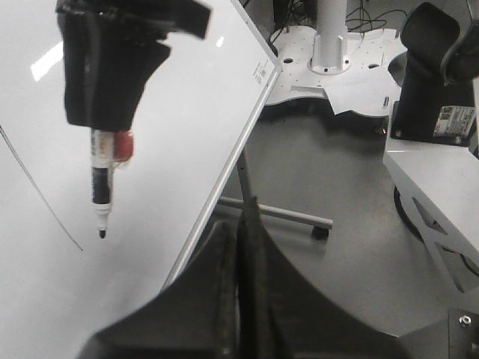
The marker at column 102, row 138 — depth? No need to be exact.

0.25 m or so.

